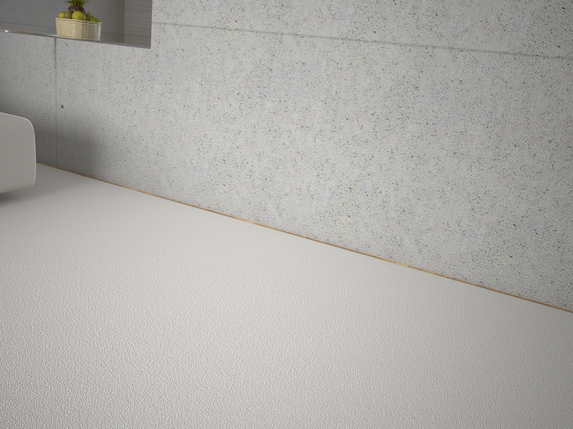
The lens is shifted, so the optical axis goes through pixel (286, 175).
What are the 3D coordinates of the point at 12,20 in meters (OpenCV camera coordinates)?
(-3.83, -2.15, 6.89)

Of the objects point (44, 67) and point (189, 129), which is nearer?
point (189, 129)

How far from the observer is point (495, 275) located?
2.56 m

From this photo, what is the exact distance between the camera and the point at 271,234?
9.87 ft

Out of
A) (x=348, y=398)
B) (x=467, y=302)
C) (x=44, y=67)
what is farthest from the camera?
(x=44, y=67)

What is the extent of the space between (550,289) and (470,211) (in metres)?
0.53

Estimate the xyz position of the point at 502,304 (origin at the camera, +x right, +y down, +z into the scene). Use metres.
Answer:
(1.05, 0.63, 2.42)

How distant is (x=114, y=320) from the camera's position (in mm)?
1934

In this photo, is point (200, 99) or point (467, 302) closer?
point (467, 302)

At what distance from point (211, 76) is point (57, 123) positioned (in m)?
1.52

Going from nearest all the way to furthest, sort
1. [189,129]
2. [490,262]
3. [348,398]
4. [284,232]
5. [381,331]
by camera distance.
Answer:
[348,398], [381,331], [490,262], [284,232], [189,129]

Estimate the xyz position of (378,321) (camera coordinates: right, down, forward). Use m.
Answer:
(0.40, 0.63, 2.13)

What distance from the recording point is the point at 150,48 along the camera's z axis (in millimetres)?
3339

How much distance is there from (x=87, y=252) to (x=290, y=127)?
1313 millimetres

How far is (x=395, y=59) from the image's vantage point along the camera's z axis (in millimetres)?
2602

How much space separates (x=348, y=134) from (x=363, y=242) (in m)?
0.63

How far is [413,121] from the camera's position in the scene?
261cm

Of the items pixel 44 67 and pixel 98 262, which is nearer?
pixel 98 262

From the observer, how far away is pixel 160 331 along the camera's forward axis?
1.90 meters

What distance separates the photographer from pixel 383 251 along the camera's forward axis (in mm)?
2816

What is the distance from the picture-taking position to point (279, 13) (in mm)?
2863

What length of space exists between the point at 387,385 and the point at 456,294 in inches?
36.1

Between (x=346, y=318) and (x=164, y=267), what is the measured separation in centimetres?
92
